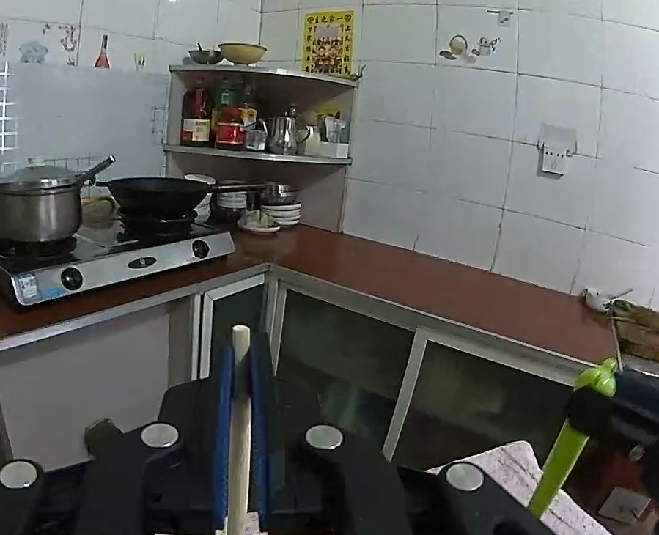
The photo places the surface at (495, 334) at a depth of 1.1m.
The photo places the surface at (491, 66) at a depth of 1.5m.
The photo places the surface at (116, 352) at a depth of 1.1m.
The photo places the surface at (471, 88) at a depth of 1.5m.
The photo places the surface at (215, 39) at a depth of 1.7m.
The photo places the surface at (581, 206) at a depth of 1.4m.
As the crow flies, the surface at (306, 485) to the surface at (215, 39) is 2.0m.
